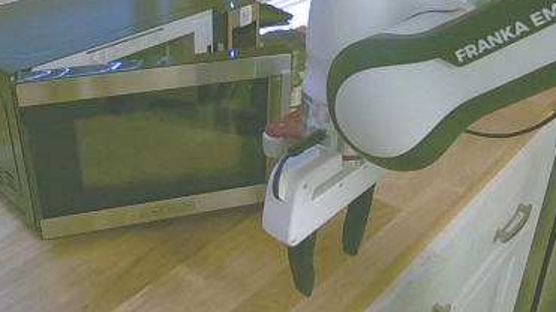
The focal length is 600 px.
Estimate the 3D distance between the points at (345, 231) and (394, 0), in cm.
30.1
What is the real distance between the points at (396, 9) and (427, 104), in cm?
12.9
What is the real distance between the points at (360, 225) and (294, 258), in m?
0.097
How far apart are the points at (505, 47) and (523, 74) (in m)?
0.019
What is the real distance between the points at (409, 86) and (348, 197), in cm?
23.7
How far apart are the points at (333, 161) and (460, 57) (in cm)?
20.8
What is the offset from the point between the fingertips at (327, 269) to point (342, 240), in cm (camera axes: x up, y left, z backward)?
2.4, -2.2, -2.7
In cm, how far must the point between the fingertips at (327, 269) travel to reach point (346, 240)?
4.2
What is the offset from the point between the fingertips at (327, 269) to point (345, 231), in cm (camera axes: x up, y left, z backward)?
3.6, -2.4, -2.0
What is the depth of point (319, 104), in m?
0.543
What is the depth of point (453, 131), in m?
0.386
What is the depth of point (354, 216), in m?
0.660
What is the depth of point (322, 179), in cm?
54.8
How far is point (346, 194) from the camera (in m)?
0.592
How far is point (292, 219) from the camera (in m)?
0.530
